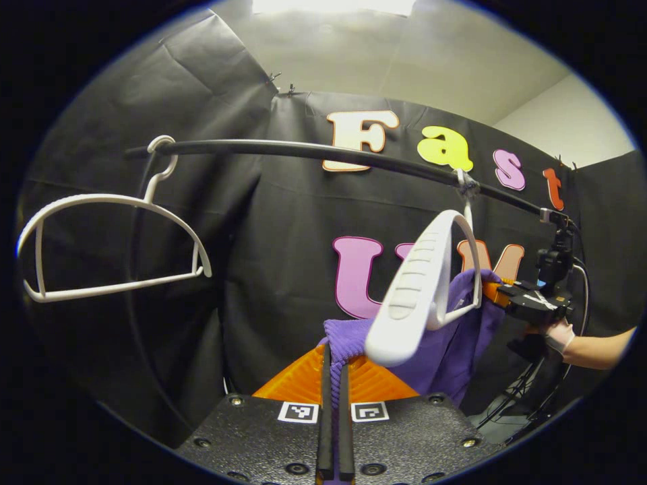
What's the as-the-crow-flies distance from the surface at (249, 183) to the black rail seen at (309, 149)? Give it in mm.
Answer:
Approximately 473 mm.
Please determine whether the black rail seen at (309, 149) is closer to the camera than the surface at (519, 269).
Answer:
Yes
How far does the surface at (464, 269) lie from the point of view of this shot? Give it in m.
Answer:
Depth: 0.550 m.
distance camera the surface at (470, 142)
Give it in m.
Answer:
I'd say 0.628 m.
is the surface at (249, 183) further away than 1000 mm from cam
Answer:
No
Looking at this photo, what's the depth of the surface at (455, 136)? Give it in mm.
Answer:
I'd estimate 622 mm.
